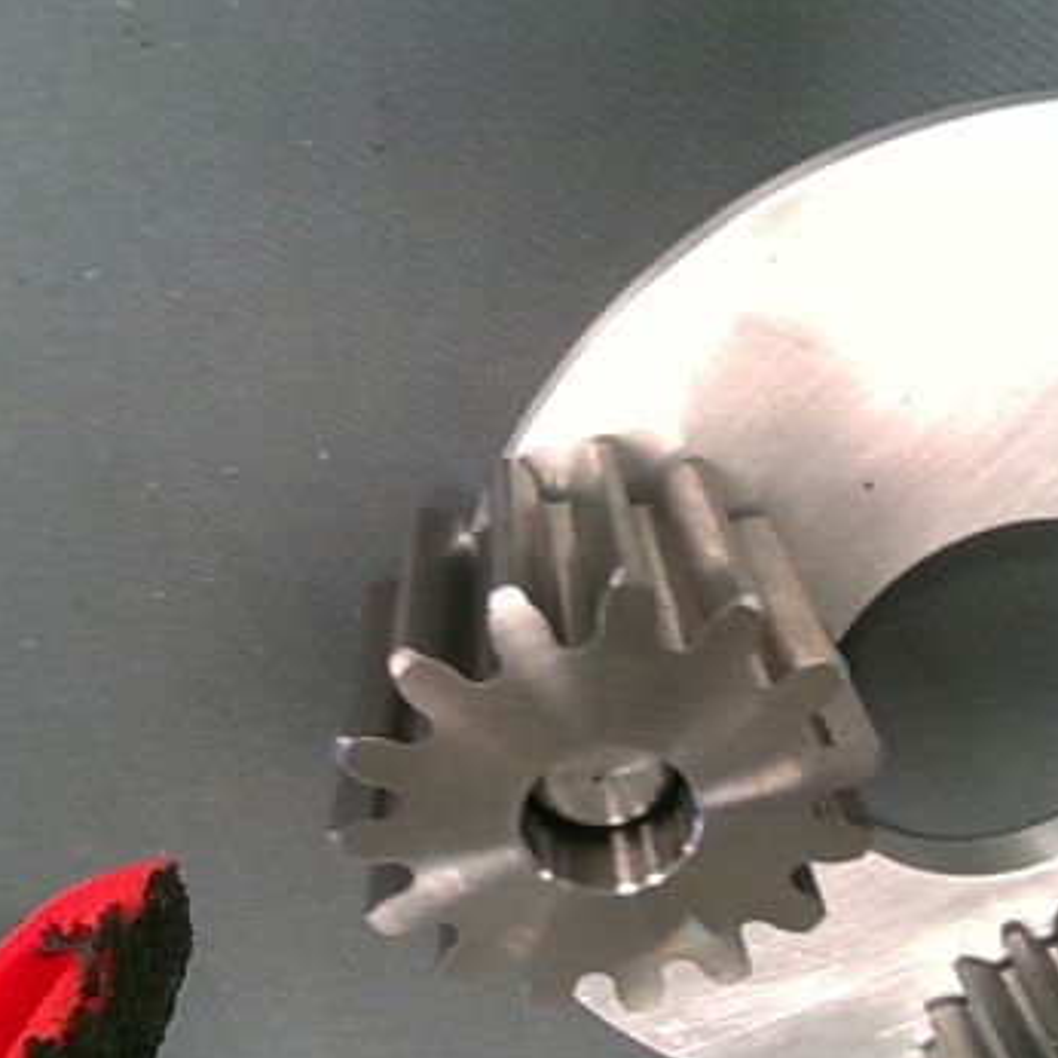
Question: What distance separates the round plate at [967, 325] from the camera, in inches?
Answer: 4.7

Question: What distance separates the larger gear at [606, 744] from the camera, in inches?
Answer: 4.0

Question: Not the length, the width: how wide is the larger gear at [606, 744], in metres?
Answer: 0.046

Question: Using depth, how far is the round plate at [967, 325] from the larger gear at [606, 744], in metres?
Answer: 0.058

